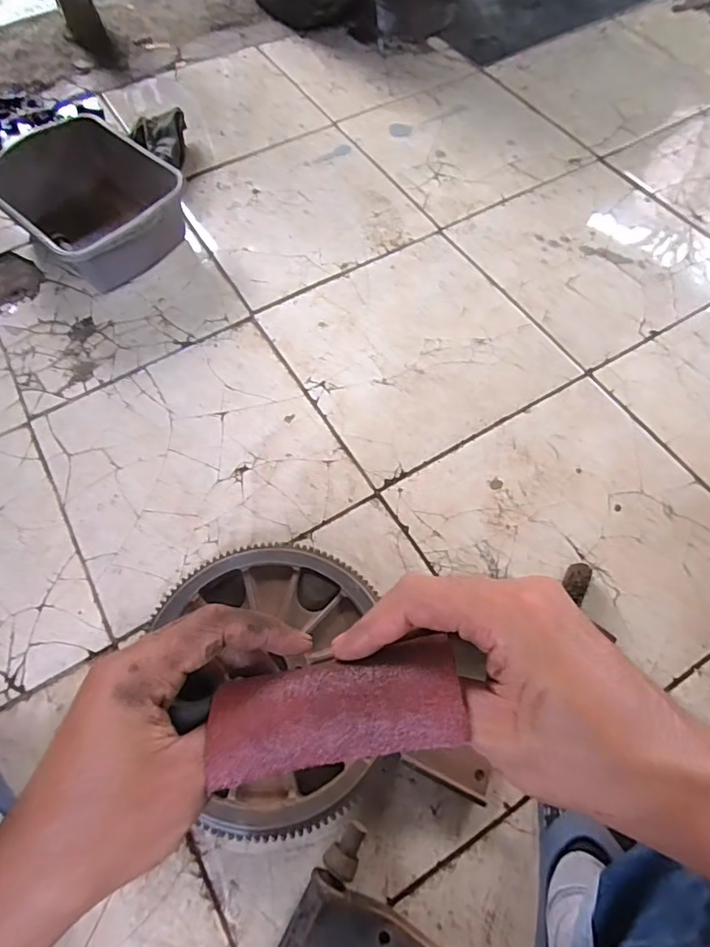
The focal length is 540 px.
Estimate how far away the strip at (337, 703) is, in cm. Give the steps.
Endpoints: (204, 735), (464, 686)
Actual size ≈ 10.3 cm
Size in the image = √((464 - 204)² + (735 - 686)²) = 265 px
Depth = focal length × actual size / size in the image = 540 × 10.3 / 265 = 21.0 cm
